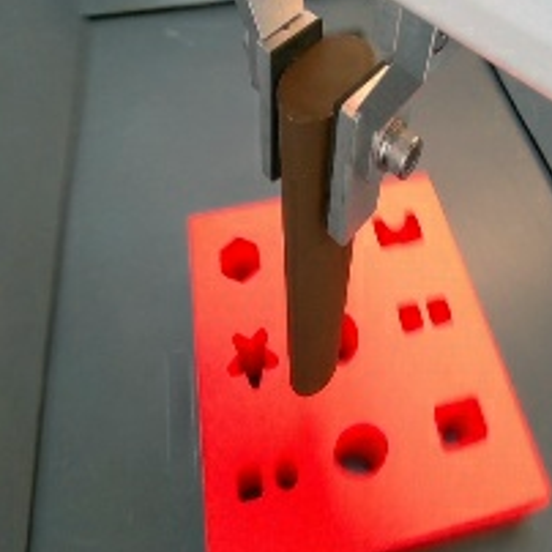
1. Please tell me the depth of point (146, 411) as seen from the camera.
0.359 meters
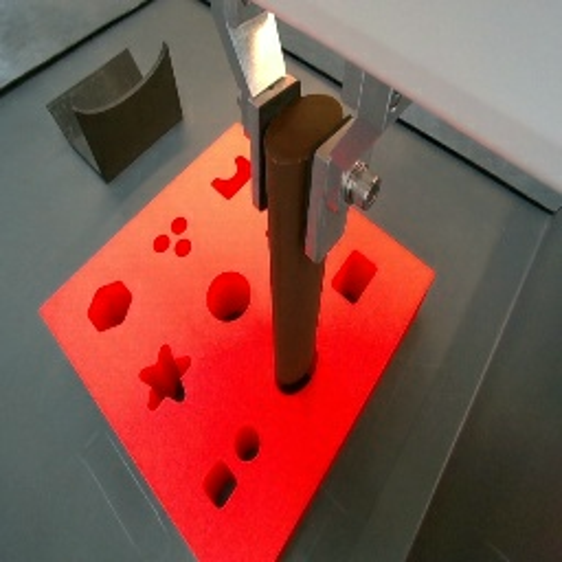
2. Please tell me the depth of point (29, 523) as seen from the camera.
0.253 meters
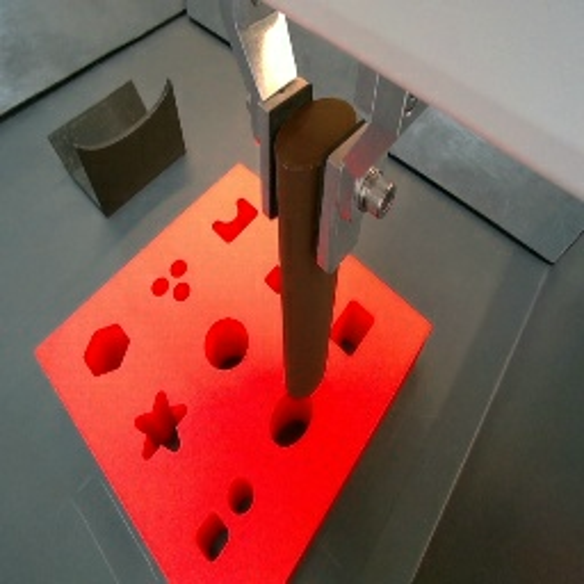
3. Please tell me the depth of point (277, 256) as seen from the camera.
0.321 meters
